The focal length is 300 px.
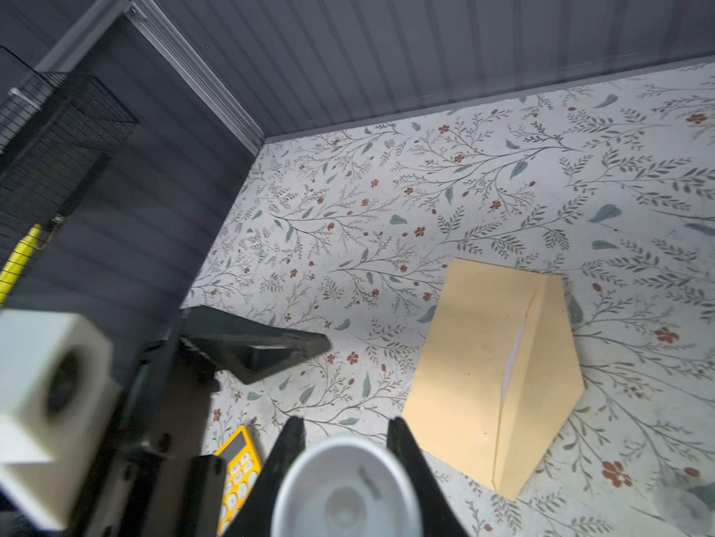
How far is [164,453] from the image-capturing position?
137 mm

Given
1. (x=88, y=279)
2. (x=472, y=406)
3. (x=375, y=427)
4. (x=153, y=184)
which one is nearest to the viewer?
(x=472, y=406)

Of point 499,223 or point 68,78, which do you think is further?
point 68,78

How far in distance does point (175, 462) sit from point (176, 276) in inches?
26.30

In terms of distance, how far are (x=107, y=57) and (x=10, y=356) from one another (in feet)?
2.447

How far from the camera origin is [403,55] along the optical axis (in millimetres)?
522

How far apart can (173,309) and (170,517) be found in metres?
0.679

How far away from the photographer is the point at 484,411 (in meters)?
0.326

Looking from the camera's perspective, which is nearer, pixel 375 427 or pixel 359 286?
pixel 375 427

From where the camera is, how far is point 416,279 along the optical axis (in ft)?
1.409

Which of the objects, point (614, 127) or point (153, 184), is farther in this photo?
point (153, 184)

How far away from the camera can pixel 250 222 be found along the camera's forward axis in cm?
67.6

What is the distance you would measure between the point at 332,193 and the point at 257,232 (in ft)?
0.625

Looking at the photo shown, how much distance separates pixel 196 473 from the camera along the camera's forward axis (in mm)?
162

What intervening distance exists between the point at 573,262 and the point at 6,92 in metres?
0.850

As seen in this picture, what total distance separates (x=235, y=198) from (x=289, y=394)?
0.572 meters

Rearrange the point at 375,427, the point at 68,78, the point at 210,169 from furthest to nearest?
the point at 210,169, the point at 68,78, the point at 375,427

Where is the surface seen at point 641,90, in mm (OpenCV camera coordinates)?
(365, -215, 395)

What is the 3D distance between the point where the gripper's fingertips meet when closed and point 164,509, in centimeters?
11.2

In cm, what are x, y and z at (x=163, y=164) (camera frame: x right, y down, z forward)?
(-44.3, -22.3, 66.7)

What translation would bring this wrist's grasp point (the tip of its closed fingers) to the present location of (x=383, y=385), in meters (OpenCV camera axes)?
(0.036, 0.091, 0.292)

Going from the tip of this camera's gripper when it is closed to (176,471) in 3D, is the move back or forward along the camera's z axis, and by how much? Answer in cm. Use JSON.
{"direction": "forward", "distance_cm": 5.3}

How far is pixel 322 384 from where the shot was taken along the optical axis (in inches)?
16.76

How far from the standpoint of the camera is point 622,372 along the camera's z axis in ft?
0.961

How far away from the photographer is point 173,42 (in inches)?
25.20

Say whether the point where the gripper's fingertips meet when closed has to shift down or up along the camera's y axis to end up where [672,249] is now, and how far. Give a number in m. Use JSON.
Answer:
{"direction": "up", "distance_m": 0.066}

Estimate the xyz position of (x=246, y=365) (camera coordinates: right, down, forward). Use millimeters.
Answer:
(-72, 58, 193)
